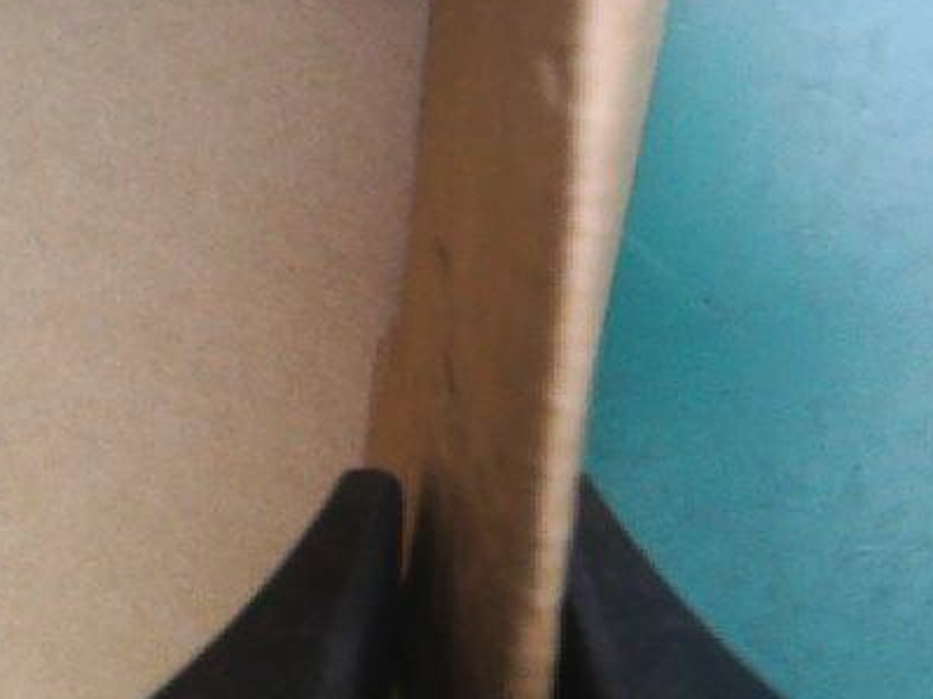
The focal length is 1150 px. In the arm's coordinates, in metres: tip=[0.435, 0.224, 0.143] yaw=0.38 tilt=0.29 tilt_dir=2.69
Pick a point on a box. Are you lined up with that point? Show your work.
Box: pixel (176, 97)
Spot straight below the gripper: (530, 410)
Gap right in the picture: about -0.051 m
Gap up in the picture: about 0.046 m
Picture right, in the arm's axes = (cos(yaw), sin(yaw)) = (cos(0.38), sin(0.38)) = (0.929, 0.371)
Picture up, in the arm's axes = (-sin(yaw), cos(yaw)) = (-0.371, 0.929)
Move = gap right * picture right + gap up * picture up = -0.051 * (0.929, 0.371) + 0.046 * (-0.371, 0.929) = (-0.064, 0.024) m
New position = tip + move = (0.435, 0.224) + (-0.064, 0.024) = (0.371, 0.248) m
Distance to move = sqrt((-0.064)^2 + 0.024^2) = 0.068 m
Lined up (within 0.02 m)? 0.068 >= 0.02, so no
